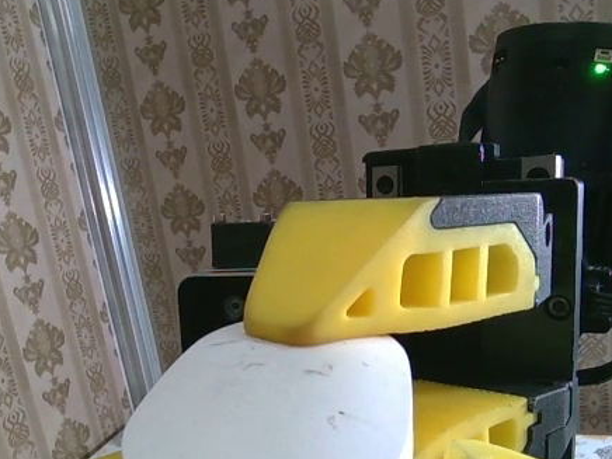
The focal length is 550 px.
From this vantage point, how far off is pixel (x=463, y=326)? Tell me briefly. Pixel (x=463, y=326) sits 0.155 meters from the camera.
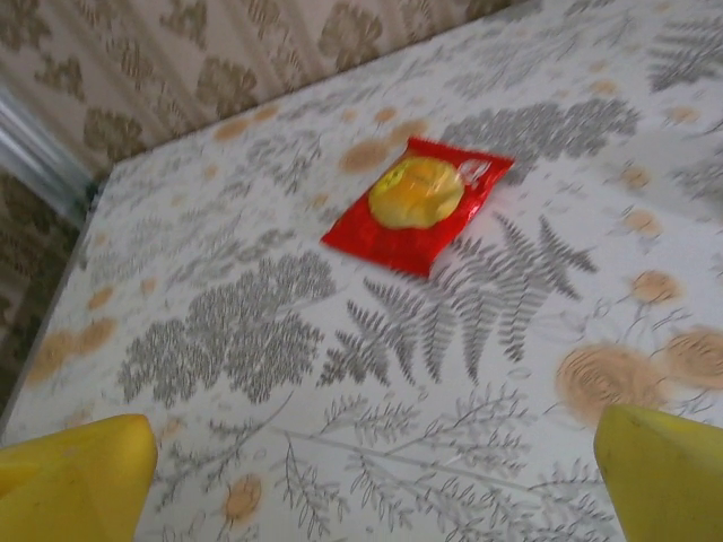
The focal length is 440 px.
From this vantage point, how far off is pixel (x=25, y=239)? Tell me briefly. Pixel (x=25, y=239) sits 0.448 meters from the camera.
